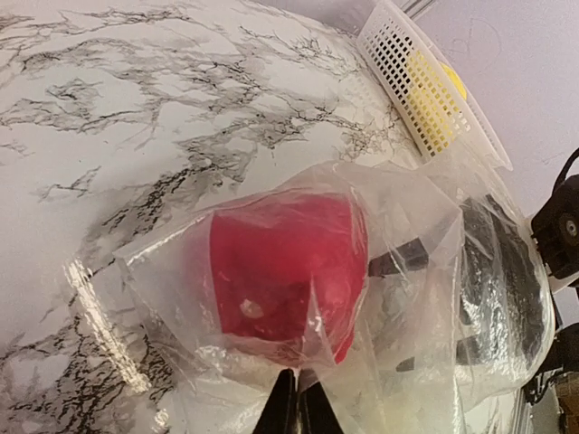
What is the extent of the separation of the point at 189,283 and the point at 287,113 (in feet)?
0.571

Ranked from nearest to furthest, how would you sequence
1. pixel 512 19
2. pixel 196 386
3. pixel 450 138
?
pixel 196 386, pixel 450 138, pixel 512 19

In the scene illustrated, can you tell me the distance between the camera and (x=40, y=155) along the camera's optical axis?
11.1 centimetres

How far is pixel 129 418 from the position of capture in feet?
0.311

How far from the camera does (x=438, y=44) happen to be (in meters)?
0.562

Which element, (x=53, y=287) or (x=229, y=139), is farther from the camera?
(x=229, y=139)

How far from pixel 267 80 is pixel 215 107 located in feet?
0.257

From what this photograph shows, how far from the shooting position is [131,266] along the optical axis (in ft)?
0.401

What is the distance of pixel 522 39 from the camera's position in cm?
44.1

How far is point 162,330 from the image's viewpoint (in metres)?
0.120

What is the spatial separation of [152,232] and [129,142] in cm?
5.6

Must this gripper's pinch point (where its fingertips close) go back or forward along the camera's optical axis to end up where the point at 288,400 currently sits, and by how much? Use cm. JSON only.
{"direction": "back", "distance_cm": 2.1}

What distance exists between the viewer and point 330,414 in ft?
0.213

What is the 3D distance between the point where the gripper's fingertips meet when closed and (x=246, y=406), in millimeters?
54

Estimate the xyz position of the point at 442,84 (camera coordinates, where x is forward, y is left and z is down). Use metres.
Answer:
(0.355, -0.202, -0.189)

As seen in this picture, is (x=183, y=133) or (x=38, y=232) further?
(x=183, y=133)

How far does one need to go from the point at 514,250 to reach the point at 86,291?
0.218 meters

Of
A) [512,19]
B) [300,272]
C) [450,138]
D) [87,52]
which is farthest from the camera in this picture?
[512,19]

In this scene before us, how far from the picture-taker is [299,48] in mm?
332

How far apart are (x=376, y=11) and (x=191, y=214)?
47.2cm

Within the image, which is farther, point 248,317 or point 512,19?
point 512,19

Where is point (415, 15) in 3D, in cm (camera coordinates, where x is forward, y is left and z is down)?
(55.6, -27.8, -47.9)

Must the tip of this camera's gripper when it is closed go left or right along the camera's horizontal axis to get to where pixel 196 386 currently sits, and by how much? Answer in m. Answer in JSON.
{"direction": "left", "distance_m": 0.045}

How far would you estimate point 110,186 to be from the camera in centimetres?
13.2

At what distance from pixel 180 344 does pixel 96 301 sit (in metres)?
0.041

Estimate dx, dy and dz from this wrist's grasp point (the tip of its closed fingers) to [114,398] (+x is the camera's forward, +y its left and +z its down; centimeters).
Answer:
(0.2, 7.4, 1.8)

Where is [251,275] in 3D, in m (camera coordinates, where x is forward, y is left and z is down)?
(0.090, 0.013, 0.016)
